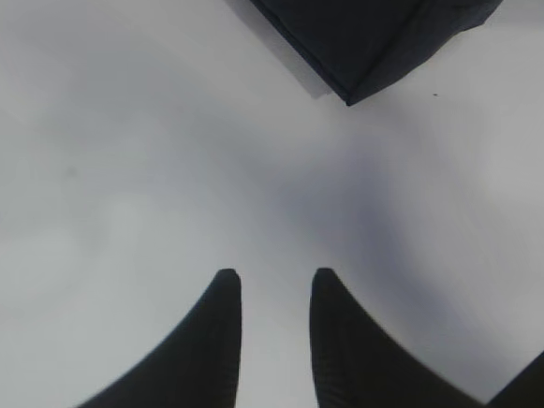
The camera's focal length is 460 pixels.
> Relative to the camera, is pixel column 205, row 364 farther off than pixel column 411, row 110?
no
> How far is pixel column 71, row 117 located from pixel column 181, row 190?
~90 millimetres
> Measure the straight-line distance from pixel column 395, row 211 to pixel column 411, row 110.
~71 millimetres
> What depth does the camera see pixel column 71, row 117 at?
~308 millimetres
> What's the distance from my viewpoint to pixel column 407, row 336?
~291 millimetres
